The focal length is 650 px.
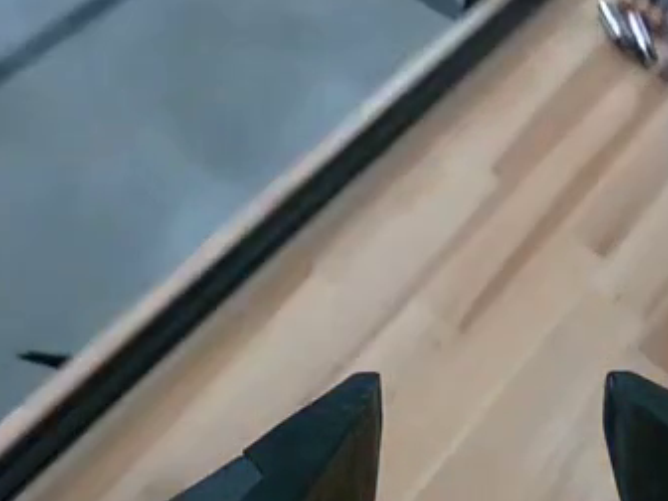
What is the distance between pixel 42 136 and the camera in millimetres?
1701

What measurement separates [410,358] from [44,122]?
1.540 meters

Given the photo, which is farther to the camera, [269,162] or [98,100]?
[98,100]

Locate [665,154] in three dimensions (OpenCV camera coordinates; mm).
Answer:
(261, -77, 478)

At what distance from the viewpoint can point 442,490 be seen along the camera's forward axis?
382mm

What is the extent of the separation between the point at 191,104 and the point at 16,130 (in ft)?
1.368

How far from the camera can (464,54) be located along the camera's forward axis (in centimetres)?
53.1

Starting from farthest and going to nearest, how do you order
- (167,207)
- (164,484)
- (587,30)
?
(167,207), (587,30), (164,484)

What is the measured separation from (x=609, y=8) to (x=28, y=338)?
1.315 m

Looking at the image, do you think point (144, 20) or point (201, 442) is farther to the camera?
point (144, 20)

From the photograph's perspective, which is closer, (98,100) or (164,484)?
(164,484)

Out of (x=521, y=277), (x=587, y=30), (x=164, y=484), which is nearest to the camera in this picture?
(x=164, y=484)

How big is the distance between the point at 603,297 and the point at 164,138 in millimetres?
1396

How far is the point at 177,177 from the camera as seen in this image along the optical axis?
5.252 ft

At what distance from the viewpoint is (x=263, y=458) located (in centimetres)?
7.3

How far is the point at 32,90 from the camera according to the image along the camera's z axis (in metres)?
1.773

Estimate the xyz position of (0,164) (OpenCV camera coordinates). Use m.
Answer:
(-0.767, -0.198, 1.674)

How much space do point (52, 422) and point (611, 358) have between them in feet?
1.174

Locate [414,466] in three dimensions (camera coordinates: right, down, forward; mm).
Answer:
(50, 134, 390)

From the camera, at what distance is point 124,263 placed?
1.509 m

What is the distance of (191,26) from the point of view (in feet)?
5.999

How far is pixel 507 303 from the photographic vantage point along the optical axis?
43.5 centimetres

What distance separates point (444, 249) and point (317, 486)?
1.317ft
